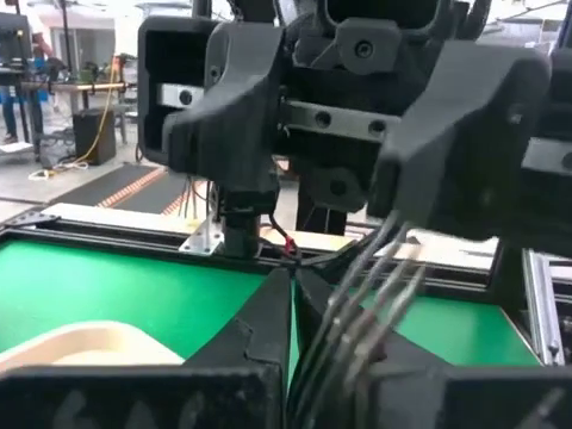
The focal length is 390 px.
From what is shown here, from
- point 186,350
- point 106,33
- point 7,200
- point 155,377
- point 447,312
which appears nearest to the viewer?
point 155,377

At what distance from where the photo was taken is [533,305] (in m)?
0.46

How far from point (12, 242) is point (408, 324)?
586 mm

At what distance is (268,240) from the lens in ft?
2.01

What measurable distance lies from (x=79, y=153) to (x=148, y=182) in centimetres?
104.4

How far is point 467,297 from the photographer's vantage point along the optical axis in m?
0.53

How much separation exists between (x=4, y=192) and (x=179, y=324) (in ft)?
11.03

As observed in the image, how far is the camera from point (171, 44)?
164mm

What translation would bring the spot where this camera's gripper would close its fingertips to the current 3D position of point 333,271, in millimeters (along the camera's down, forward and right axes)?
(57, 423, 61)

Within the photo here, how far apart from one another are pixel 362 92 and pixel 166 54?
0.282 ft

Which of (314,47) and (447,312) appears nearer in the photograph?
(314,47)

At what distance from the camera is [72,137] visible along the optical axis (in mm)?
4095

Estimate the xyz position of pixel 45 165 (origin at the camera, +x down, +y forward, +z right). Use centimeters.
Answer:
(-49.7, 368.3, -241.0)

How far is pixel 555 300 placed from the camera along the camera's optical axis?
516 millimetres

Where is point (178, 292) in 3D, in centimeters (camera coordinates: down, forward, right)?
(10.1, 48.8, -14.0)

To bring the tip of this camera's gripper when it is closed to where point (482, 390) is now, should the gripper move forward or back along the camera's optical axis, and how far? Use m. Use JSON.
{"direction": "back", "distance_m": 0.073}

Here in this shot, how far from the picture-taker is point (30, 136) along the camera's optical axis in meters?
4.07

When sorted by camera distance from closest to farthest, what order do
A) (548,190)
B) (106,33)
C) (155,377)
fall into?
(155,377), (548,190), (106,33)

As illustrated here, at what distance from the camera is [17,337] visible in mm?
377

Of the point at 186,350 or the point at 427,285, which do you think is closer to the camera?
the point at 186,350

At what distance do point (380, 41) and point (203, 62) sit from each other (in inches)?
2.93

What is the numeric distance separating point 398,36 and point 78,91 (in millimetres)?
4886

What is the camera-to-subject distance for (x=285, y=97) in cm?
16.0

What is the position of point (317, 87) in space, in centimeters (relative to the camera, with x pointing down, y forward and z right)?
(-5.2, 16.1, 1.3)

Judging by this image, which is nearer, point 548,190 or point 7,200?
point 548,190

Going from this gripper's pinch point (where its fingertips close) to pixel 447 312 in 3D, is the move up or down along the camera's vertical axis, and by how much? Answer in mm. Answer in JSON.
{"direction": "down", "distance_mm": 105}

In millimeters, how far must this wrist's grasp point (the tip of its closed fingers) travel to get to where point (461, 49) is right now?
85
